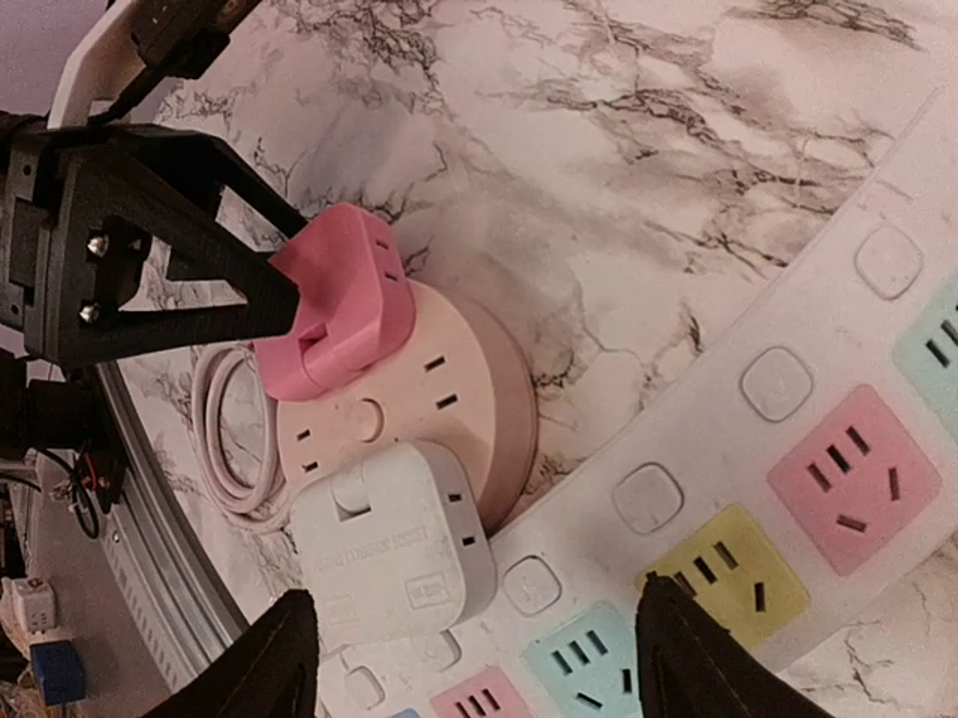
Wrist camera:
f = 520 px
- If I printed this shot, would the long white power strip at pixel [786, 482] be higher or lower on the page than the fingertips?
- Higher.
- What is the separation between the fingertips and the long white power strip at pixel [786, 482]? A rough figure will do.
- 8 centimetres.
